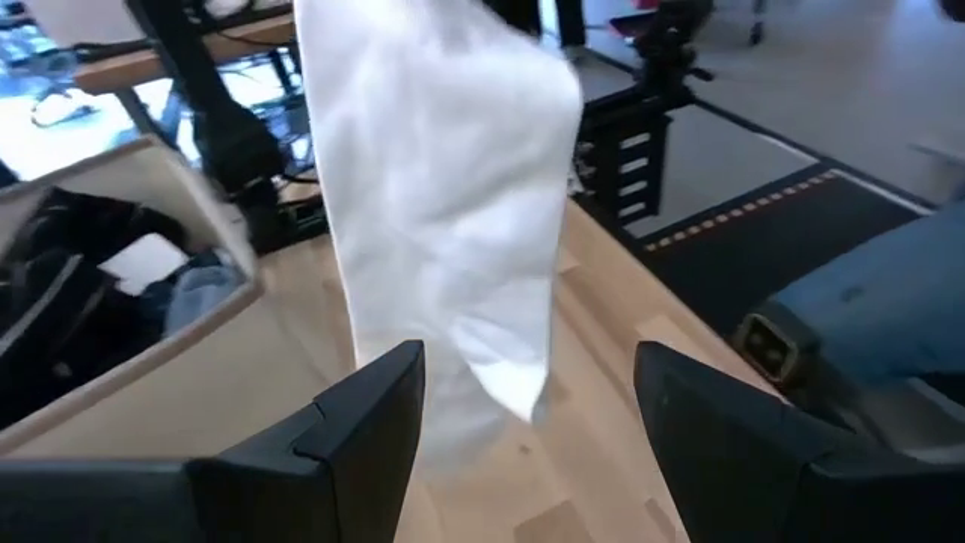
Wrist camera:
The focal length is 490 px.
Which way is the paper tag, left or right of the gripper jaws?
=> Left
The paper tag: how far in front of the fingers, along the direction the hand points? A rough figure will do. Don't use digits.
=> Ten inches
